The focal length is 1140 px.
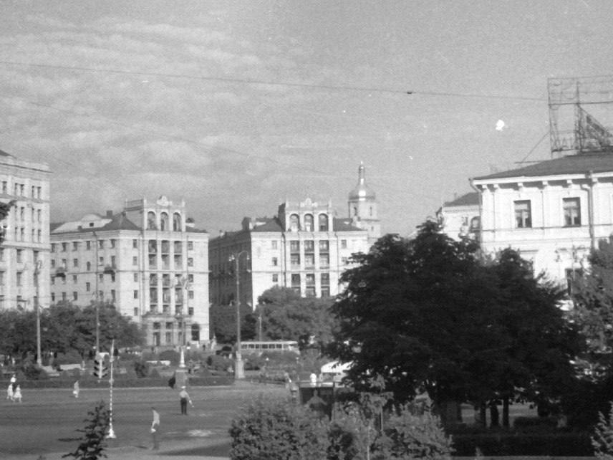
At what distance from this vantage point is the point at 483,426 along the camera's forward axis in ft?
89.9

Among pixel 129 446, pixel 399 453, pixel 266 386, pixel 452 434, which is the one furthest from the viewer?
pixel 266 386

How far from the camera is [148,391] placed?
74.7 m

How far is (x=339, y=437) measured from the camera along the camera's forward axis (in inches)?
781

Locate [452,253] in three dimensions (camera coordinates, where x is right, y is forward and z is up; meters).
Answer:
(3.46, 27.20, -0.55)

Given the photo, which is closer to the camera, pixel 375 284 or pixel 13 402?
pixel 375 284

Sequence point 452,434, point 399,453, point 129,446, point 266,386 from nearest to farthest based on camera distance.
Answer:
point 399,453
point 452,434
point 129,446
point 266,386

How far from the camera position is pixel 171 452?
31.6 meters

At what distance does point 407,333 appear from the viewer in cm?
2595

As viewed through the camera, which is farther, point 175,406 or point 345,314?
point 175,406

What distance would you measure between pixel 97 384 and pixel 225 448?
4734 cm

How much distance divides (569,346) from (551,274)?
25779 millimetres

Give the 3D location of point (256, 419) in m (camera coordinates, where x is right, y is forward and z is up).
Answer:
(-0.84, 19.39, -3.21)

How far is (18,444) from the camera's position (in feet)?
115

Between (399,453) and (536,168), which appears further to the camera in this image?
(536,168)

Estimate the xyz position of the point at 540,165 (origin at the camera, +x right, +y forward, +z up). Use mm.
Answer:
(11742, 57891, 3219)

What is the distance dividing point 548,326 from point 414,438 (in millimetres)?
11455

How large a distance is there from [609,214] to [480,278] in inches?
1166

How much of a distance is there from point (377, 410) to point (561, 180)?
36.7 m

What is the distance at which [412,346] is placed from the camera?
82.8 feet

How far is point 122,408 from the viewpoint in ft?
180

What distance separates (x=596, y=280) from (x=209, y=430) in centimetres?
1769

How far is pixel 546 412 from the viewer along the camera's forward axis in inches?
1181
